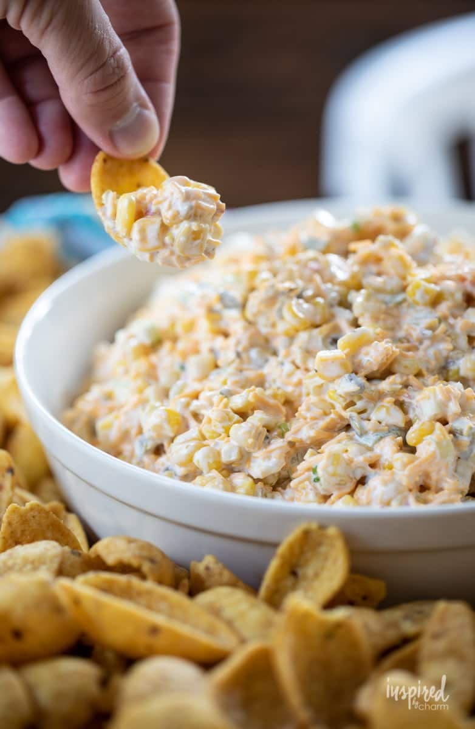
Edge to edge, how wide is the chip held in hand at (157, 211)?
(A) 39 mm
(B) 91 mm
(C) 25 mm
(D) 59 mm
(C)
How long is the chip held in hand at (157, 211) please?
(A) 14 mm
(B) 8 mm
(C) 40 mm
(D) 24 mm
(C)
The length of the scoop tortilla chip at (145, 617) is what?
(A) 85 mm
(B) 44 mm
(B)
